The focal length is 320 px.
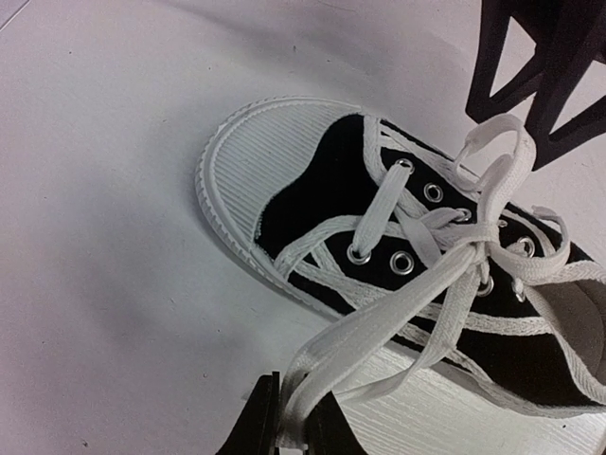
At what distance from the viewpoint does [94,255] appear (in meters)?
0.16

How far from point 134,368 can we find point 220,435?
5.8 cm

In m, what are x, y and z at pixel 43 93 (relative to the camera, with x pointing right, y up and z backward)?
(-0.200, 0.102, -0.188)

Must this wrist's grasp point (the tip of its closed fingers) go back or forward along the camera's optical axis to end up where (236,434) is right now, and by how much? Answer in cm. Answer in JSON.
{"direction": "back", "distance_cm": 3.4}

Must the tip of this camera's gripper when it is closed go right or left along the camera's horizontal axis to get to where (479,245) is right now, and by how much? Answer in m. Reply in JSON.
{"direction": "right", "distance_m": 0.057}

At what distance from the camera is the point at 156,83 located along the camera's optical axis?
0.616 feet

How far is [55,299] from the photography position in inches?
6.03

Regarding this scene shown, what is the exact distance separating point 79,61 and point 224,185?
0.19m

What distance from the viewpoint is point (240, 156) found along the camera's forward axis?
0.429 ft

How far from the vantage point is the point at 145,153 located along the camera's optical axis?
0.575ft

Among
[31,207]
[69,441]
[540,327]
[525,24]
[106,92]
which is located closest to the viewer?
[540,327]

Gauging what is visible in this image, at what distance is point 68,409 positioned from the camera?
0.451ft

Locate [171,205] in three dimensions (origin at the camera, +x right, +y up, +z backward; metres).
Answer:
(-0.067, 0.009, -0.168)

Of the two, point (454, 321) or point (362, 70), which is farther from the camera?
point (362, 70)

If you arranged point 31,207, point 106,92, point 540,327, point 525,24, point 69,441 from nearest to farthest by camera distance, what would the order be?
point 540,327 < point 525,24 < point 69,441 < point 31,207 < point 106,92

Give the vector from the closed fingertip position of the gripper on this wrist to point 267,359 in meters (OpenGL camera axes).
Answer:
(-0.014, -0.017, -0.057)

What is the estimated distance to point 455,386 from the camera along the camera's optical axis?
0.15m

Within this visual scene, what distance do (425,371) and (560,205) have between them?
0.15 metres

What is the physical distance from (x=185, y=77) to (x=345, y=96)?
10.4cm

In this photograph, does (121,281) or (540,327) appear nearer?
(540,327)

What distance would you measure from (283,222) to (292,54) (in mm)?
130

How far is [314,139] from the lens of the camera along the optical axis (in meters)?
0.14

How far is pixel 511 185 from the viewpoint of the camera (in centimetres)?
9.3

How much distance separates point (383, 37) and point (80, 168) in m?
0.23

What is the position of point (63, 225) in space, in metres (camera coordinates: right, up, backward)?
(-0.142, -0.002, -0.164)

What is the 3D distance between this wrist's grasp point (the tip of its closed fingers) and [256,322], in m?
0.06

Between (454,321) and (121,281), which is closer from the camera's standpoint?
(454,321)
